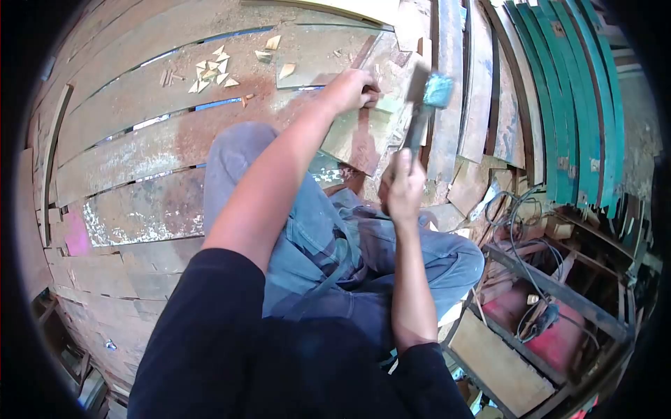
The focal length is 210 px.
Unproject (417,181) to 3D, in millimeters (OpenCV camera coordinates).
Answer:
(113, -37, 310)

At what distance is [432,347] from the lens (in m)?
0.277

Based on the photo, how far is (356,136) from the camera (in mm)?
439

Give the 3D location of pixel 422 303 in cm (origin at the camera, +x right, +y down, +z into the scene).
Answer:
(13.1, 16.2, 31.2)

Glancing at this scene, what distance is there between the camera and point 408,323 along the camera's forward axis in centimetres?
30.6

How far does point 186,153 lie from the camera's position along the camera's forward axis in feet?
1.336

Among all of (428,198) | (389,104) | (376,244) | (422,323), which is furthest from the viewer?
(428,198)

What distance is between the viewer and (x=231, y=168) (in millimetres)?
246

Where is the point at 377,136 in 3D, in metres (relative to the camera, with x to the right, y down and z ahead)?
(0.077, -0.155, 0.456)

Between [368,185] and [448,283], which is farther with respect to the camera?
[368,185]

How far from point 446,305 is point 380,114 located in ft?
1.506

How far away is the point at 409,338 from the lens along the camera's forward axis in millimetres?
299

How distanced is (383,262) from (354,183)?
0.683 ft

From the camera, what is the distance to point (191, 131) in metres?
0.399

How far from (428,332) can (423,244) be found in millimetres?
193

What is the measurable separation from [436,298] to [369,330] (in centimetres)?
16.9

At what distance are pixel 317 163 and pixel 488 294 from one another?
933 mm

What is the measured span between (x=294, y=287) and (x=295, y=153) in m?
0.205

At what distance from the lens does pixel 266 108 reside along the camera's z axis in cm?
43.4

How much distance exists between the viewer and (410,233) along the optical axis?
12.83 inches

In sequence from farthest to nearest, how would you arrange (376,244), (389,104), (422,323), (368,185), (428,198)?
(428,198)
(368,185)
(376,244)
(389,104)
(422,323)

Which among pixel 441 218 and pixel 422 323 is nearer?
pixel 422 323

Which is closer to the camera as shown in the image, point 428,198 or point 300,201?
point 300,201
